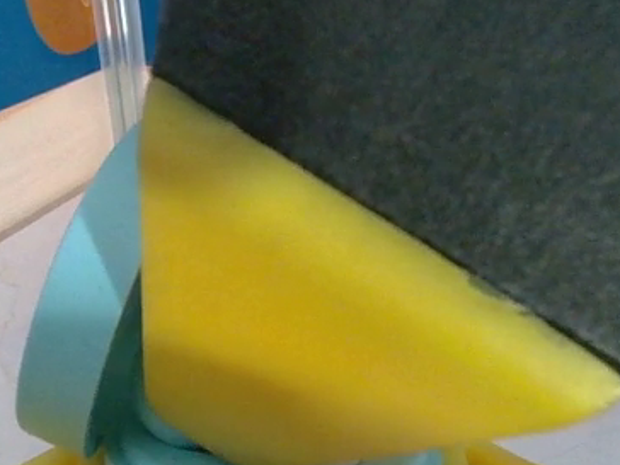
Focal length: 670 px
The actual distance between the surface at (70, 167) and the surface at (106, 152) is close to 6.9 centimetres.
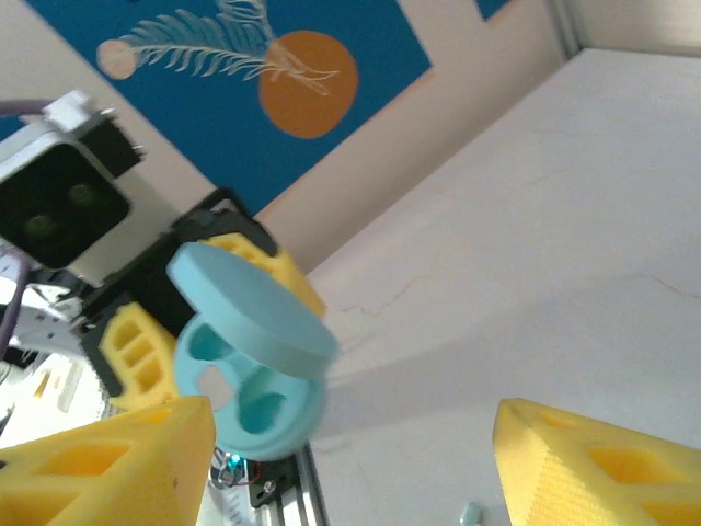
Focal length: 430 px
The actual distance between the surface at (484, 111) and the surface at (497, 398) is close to 56.2 centimetres.
